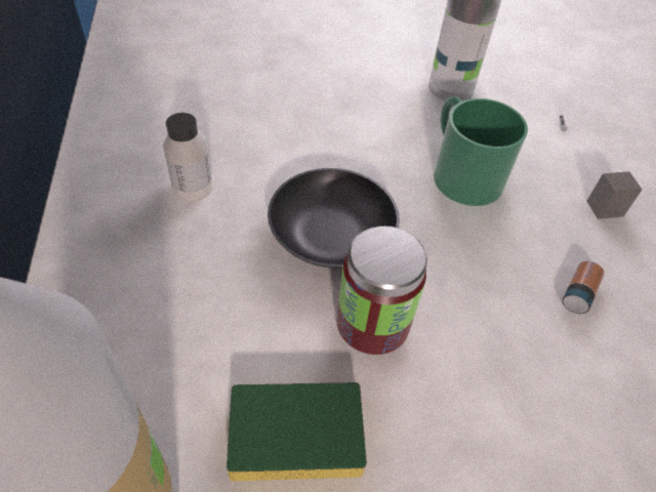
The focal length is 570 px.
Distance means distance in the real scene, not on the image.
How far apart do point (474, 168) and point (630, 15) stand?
561 millimetres

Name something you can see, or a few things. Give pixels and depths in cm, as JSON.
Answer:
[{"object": "battery", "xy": [583, 287], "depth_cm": 55.4}, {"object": "sponge", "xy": [295, 432], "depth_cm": 44.6}, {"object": "bottle", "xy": [187, 158], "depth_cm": 58.1}, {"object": "mug", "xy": [474, 162], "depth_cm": 60.3}]

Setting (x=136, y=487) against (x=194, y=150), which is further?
(x=194, y=150)

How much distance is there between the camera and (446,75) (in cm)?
74.3

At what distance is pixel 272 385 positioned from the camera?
18.47 inches

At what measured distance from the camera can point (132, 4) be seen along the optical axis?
34.56 inches

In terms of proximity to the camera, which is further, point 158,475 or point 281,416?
point 281,416

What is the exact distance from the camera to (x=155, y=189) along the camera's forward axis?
2.096ft

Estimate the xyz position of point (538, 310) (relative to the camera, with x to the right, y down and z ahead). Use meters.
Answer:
(0.207, 0.063, 0.566)

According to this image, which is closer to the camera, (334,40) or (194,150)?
(194,150)

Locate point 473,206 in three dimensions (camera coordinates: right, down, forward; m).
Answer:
(0.164, -0.045, 0.649)

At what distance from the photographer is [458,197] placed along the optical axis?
64.6 cm

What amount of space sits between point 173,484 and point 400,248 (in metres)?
0.246

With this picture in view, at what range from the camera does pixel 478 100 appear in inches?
24.97

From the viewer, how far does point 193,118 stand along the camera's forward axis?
0.576 meters

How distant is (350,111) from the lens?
745 millimetres

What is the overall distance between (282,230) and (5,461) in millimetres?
391

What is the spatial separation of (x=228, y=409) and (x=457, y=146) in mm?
349
